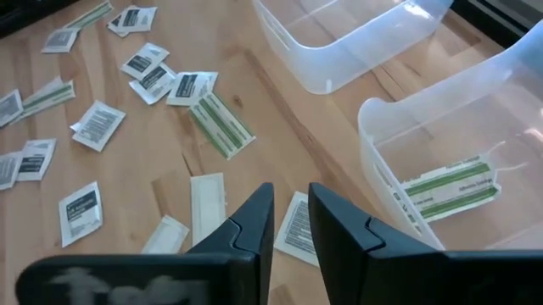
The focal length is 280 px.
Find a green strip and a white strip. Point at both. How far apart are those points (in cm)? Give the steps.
Green strip: pixel (481, 168), depth ≈ 23.6 cm
White strip: pixel (206, 185), depth ≈ 28.8 cm
Difference across the image ≈ 25.0 cm
Depth difference = 28.8 - 23.6 = 5.2 cm
Distance = √(difference across the image² + depth difference²) = √(25.0² + 5.2²) = 25.5 cm
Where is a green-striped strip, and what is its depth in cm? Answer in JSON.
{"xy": [214, 114], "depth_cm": 32.5}
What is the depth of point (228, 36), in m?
0.375
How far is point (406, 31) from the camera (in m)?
0.279
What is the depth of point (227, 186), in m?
0.284
